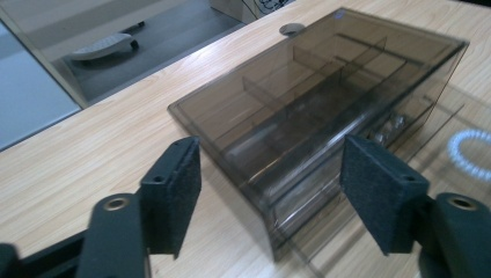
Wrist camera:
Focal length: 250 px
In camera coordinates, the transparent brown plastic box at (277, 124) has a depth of 20.3 cm.
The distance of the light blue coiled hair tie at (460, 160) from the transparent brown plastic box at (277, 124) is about 16.4 cm.
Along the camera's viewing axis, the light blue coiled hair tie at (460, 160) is 21.6 cm out.
